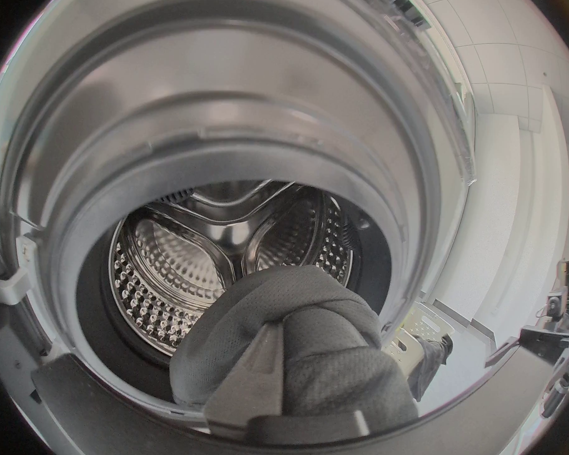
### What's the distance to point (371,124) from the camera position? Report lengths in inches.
3.1 in

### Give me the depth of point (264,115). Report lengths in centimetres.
6.2 cm

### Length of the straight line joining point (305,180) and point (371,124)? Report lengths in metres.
0.058 m

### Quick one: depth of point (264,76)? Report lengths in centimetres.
5.4 cm

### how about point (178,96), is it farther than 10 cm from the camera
no

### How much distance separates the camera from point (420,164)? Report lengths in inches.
4.1 in

